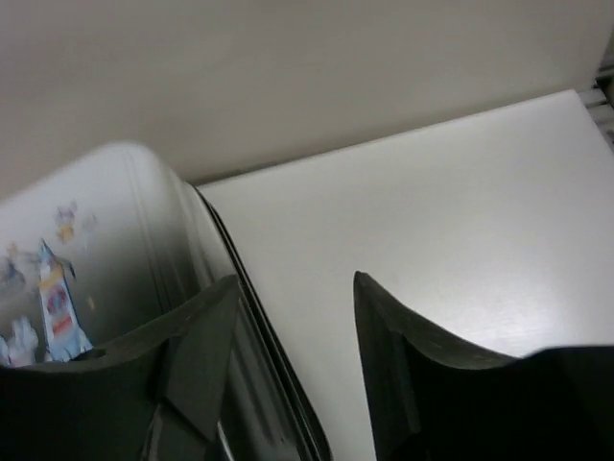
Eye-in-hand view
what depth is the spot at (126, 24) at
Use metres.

The camera is 0.426 m from the spot at (126, 24).

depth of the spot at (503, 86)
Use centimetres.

Somewhere near 49.7 cm.

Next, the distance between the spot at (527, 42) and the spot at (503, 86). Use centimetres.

It's about 5.9 cm.

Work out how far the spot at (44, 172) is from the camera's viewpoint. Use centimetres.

62.6 cm from the camera.

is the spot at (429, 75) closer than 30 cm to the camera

nope

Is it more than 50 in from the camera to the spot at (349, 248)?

nope

